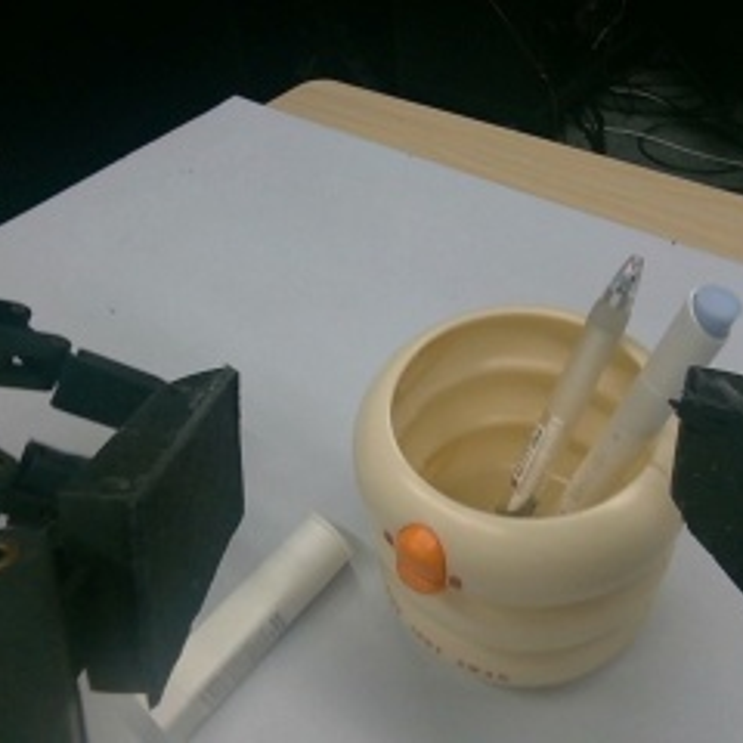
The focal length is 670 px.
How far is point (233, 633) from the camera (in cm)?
23.6
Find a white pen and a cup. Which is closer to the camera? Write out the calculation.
White pen: at (698, 332), depth ≈ 15.3 cm
Cup: at (521, 592), depth ≈ 17.3 cm
Depths: 15.3 < 17.3
Answer: white pen
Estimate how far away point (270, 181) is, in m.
0.487
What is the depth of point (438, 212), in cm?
43.7
